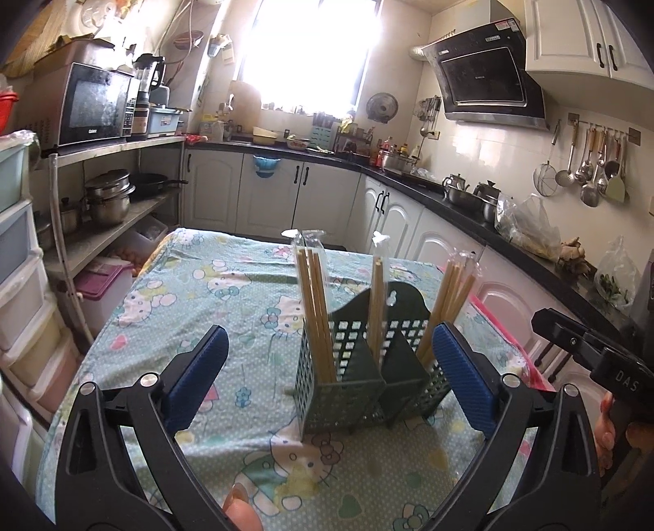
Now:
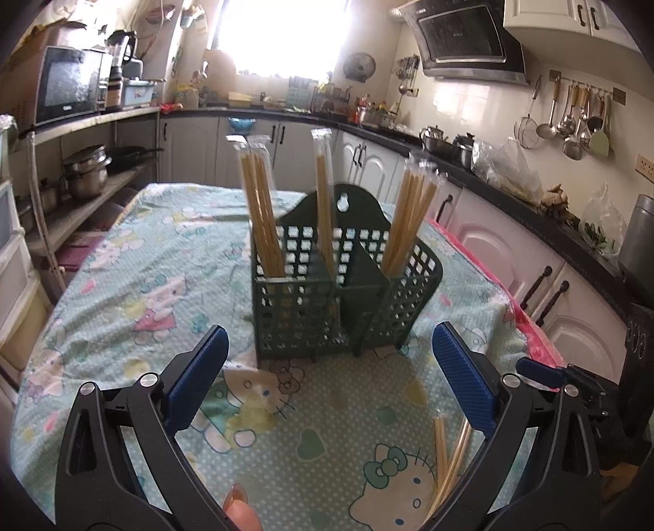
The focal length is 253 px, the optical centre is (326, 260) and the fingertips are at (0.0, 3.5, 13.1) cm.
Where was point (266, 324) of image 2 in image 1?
[315, 411]
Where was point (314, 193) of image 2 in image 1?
[367, 291]
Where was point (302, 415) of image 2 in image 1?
[343, 483]
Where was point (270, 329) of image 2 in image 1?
[318, 414]
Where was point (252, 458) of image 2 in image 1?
[298, 519]
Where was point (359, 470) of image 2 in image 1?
[389, 525]
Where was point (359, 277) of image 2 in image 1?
[397, 360]
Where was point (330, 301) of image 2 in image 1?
[377, 394]
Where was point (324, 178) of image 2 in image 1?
[380, 278]
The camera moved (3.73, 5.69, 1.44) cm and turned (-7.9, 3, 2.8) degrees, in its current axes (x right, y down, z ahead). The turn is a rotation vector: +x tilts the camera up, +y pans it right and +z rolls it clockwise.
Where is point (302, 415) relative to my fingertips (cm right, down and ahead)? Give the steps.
Match in image 1: (343, 483)
Lens distortion: too large to triangulate
Depth ≈ 19.3 cm
Right of the camera ≈ -2.1 cm
Down from the camera ≈ 13.7 cm
From the fingertips = (right, down, depth) − fingertips = (-2.1, 13.7, 19.3) − (0.0, 3.5, 13.1) = (-2.1, 10.2, 6.2) cm
Between the fingers? no
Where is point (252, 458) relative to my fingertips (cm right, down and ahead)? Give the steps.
Match in image 1: (298, 519)
Lens distortion: too large to triangulate
Depth ≈ 14.9 cm
Right of the camera ≈ -5.9 cm
Down from the camera ≈ 15.9 cm
From the fingertips = (right, down, depth) − fingertips = (-5.9, 15.9, 14.9) − (0.0, 3.5, 13.1) = (-5.9, 12.4, 1.8) cm
Between the fingers? no
